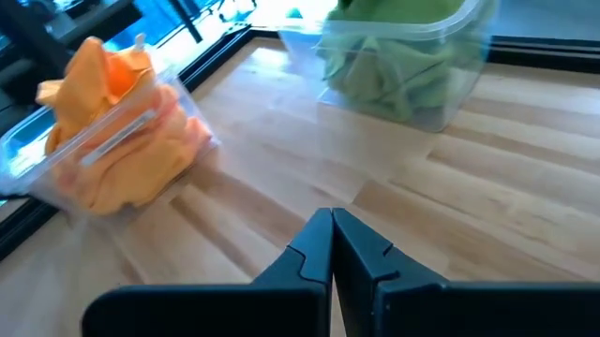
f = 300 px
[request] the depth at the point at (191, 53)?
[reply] about 29.7 inches
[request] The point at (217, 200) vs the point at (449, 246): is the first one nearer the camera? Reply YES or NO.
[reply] NO
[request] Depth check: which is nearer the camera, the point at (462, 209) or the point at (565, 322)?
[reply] the point at (565, 322)
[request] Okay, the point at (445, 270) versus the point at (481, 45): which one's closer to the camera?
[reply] the point at (445, 270)
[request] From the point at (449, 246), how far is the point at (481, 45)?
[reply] about 10.0 inches
